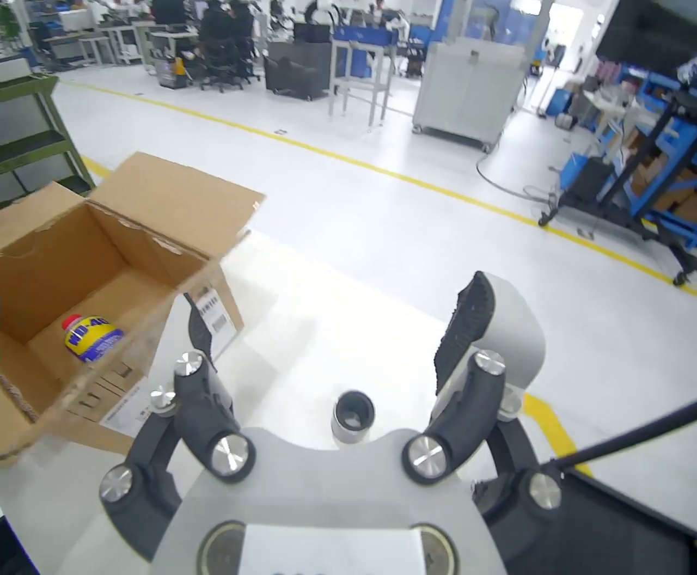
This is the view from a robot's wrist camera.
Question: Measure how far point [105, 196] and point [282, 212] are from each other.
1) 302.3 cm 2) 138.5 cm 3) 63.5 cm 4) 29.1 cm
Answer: 2

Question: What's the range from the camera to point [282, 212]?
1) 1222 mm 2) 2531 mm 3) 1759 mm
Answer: 3

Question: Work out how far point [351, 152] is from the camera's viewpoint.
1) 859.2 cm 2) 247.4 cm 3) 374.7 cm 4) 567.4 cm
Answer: 2

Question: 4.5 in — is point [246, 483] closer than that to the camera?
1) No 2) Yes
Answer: 2

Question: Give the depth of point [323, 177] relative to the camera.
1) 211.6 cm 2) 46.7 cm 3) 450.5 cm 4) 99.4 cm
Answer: 1

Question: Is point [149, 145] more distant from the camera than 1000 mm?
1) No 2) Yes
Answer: 2

